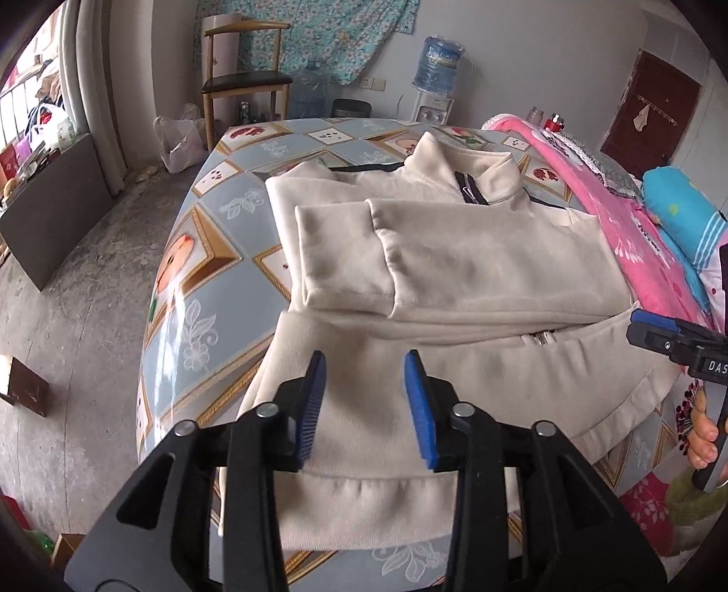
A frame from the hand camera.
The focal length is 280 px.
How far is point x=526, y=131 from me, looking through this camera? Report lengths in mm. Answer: approximately 616 mm
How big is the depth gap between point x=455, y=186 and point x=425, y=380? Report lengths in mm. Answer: approximately 245 mm
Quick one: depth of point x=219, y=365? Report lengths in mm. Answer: approximately 167 mm
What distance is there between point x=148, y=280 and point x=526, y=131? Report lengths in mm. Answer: approximately 1248 mm
